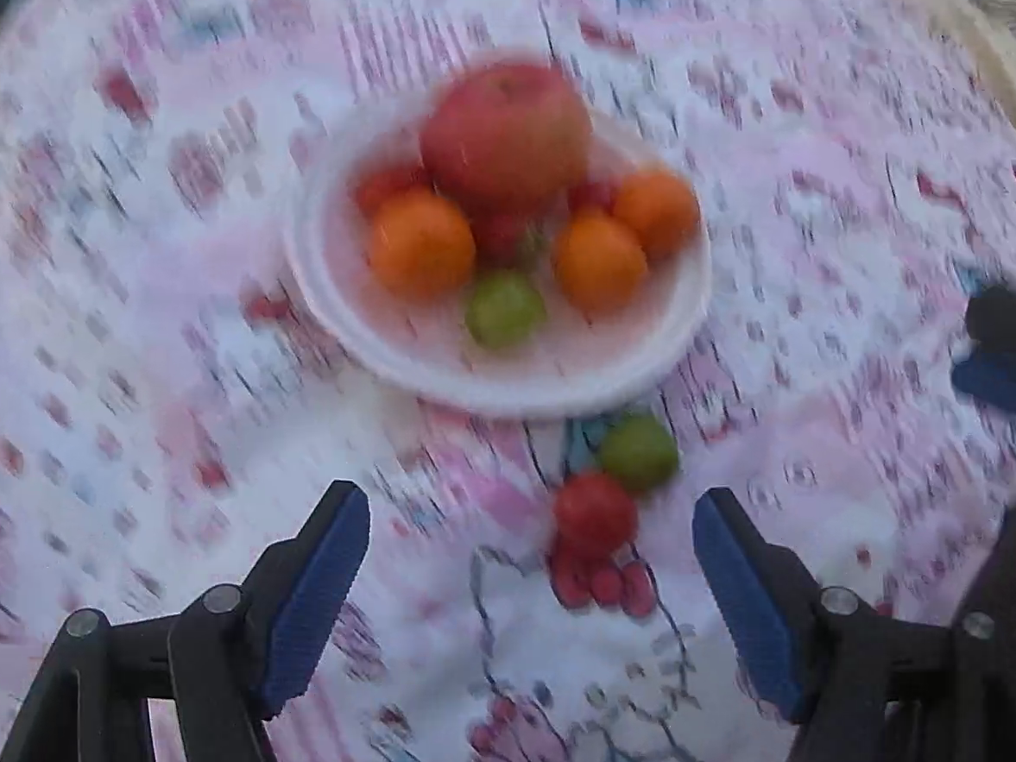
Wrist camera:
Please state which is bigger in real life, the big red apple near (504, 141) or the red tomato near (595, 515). big red apple
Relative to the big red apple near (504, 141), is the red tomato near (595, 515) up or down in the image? down
